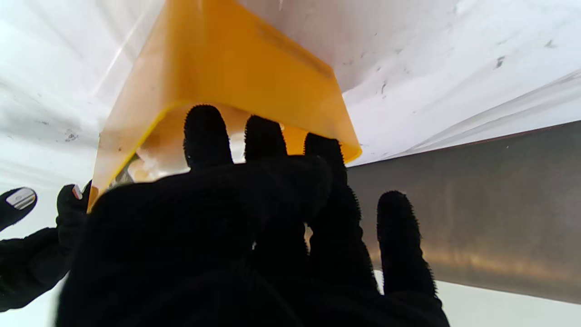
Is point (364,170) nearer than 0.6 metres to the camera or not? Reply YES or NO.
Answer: YES
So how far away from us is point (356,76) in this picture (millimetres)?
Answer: 173
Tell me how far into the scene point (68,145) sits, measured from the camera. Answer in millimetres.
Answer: 313
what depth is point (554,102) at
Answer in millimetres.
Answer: 214
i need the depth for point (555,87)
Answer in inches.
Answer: 7.5
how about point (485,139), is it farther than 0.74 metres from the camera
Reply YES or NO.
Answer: NO
